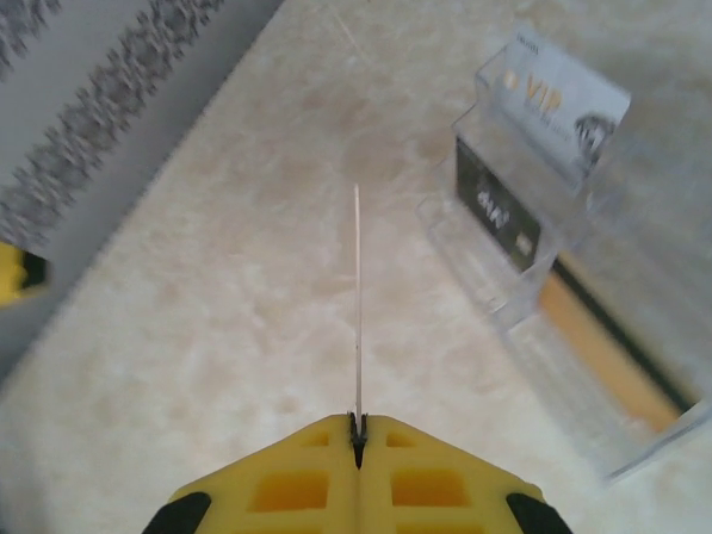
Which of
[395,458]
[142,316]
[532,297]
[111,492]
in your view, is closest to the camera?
[395,458]

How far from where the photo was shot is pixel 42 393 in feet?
1.69

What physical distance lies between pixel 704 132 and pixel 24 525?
2.090ft

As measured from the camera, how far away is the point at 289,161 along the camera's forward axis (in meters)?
0.47

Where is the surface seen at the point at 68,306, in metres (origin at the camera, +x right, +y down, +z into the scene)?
(-0.347, 0.048, 0.564)

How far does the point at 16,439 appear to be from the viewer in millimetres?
502

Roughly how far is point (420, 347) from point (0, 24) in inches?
21.34

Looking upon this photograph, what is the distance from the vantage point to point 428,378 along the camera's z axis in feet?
1.01

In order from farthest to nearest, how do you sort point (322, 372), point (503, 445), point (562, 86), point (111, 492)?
point (111, 492) > point (322, 372) > point (503, 445) > point (562, 86)

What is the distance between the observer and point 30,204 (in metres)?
0.56

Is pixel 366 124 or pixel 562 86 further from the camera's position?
pixel 366 124

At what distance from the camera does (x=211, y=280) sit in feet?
1.49

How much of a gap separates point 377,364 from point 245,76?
1.407 feet

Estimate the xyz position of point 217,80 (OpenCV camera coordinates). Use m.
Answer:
(-0.197, -0.266, 0.666)

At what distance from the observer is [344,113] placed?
462mm

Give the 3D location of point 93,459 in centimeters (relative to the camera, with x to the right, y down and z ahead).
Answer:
(-24.2, 17.8, 43.0)

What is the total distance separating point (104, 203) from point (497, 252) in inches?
20.87

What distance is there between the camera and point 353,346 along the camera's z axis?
0.35 m

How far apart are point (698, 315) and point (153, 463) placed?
1.334 feet

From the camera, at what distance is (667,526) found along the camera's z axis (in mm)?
220

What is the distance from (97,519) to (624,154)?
1.639ft

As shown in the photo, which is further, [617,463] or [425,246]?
[425,246]

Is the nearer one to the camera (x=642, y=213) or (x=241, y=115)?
(x=642, y=213)
